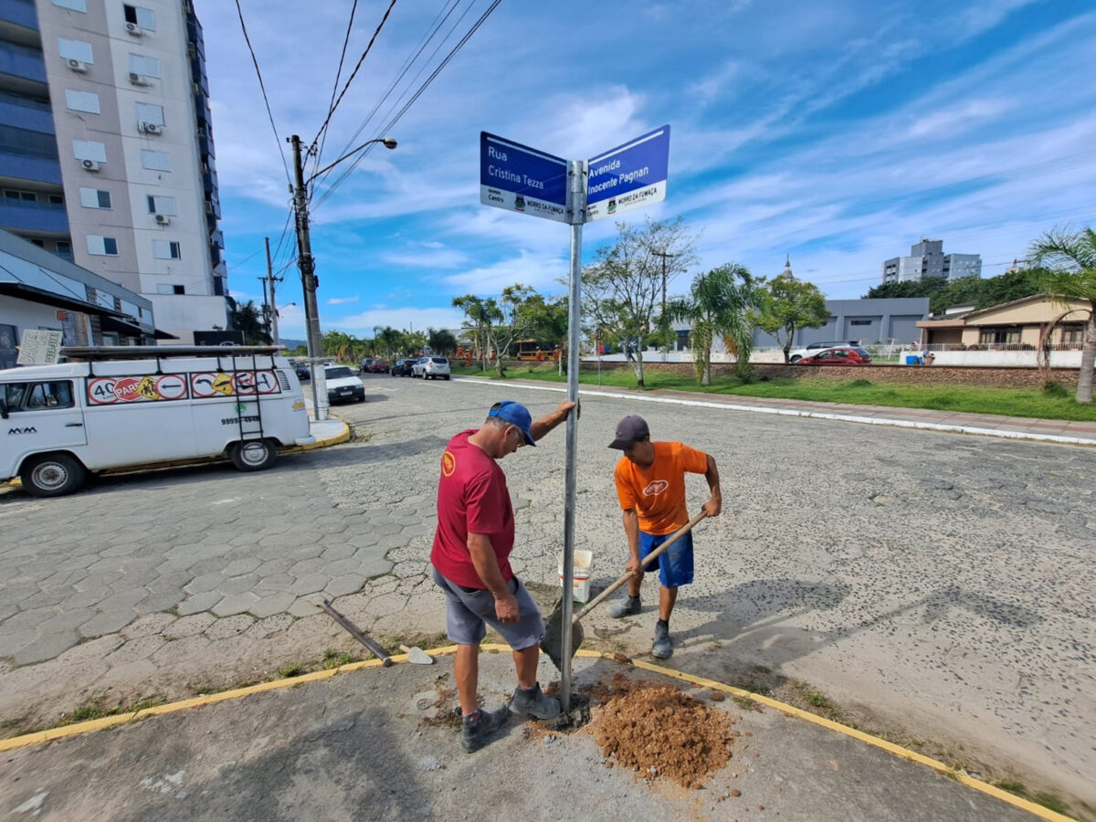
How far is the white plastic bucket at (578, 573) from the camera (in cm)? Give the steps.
Opposite edges: (577, 549), (575, 602)
True size ≈ 38.9 cm
Apparent size = √((577 − 575)² + (602 − 549)²) = 53 px
Focal length ≈ 480 px
Distance = focal length × true size / apparent size = 480 × 38.9 / 53 = 352.3 cm
